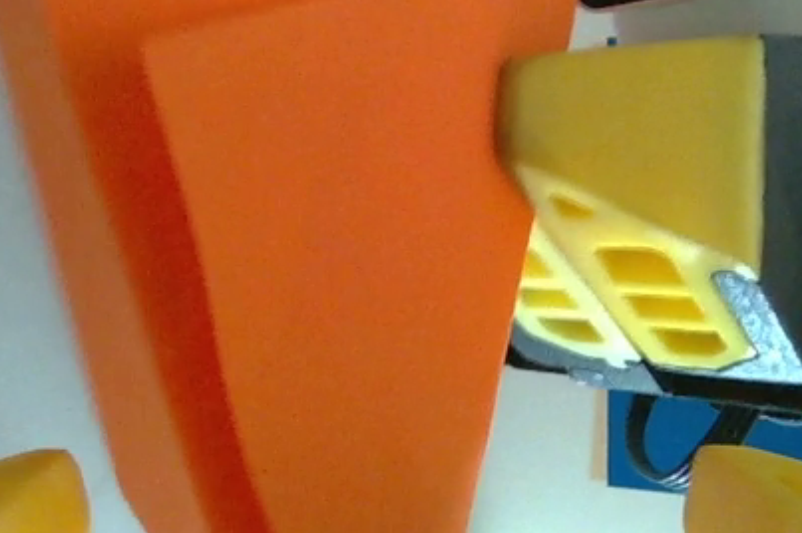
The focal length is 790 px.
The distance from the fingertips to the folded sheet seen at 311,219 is 4 cm.
